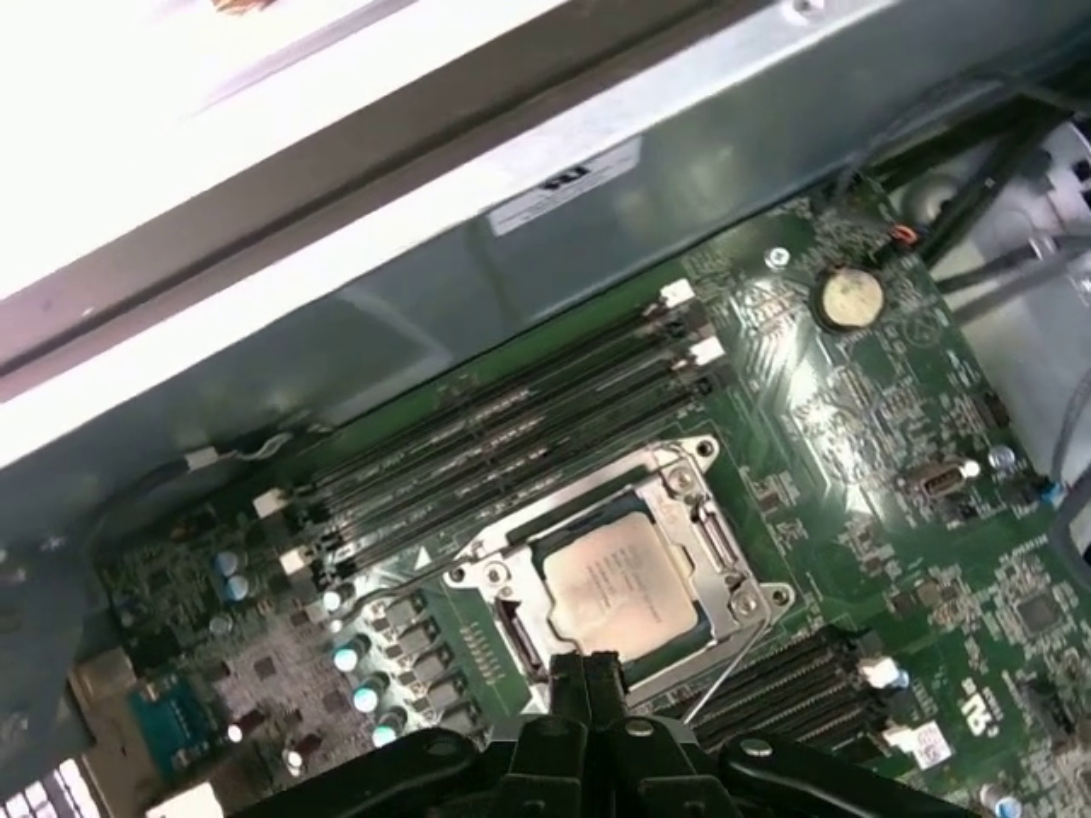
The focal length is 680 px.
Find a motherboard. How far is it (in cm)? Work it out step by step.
Position in the image: (744, 476)
Edges: (206, 499), (1049, 503)
Span in pixels = sqrt((1049 - 206)^2 + (503 - 499)^2) = 843 px
Physical span ≈ 28.8 cm
Depth = focal length * physical span / span in pixels = 680 * 28.8 / 843 = 23.2 cm
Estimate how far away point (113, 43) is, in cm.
25.9
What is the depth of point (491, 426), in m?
0.230
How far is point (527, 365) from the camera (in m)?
0.230
